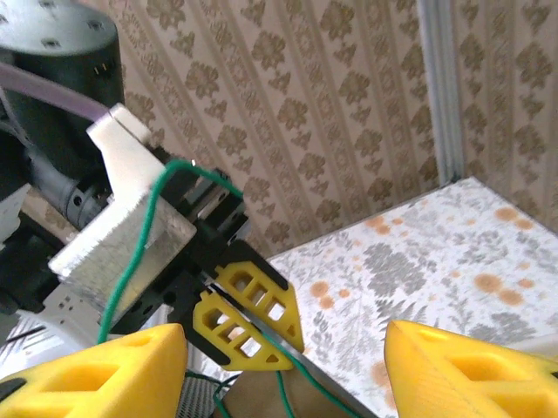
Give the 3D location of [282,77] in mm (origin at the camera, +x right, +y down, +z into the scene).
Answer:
(1, -263, 684)

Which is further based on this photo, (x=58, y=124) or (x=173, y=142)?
(x=173, y=142)

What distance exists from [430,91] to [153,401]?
0.819m

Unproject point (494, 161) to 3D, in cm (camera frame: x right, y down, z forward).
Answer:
(43.9, -9.7, 69.5)

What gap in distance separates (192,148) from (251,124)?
0.137 metres

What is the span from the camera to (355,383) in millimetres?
531

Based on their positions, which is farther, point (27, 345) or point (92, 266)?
point (27, 345)

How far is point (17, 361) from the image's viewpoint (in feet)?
2.886

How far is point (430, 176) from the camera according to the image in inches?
34.17

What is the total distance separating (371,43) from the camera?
0.677 meters

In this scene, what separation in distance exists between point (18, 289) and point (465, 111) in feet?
2.711

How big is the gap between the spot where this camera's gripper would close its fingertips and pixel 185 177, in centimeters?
6.8

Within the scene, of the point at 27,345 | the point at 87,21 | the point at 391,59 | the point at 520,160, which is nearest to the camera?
the point at 87,21

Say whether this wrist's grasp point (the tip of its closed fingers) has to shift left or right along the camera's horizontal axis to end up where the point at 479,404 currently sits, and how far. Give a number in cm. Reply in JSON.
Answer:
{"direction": "right", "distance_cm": 3.1}

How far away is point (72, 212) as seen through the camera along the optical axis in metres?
0.198

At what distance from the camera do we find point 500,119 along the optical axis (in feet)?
2.049

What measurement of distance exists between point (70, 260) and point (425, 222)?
2.433 ft

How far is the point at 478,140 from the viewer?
0.718 m

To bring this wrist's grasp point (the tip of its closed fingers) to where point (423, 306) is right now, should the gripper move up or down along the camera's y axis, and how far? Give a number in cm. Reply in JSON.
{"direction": "down", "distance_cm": 13.4}

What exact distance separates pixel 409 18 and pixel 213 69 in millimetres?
397

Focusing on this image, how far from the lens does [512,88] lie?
1.852ft

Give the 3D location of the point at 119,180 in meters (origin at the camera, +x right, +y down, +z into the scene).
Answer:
(-0.057, -0.010, 0.118)

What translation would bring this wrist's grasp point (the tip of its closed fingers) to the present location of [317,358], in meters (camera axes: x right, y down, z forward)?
(0.062, 0.224, 0.495)

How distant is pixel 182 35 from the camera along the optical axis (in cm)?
61.5

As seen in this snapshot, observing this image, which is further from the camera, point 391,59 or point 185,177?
point 391,59

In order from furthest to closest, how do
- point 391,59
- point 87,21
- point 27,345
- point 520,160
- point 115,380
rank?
1. point 27,345
2. point 391,59
3. point 520,160
4. point 87,21
5. point 115,380

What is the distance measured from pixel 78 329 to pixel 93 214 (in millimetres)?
345
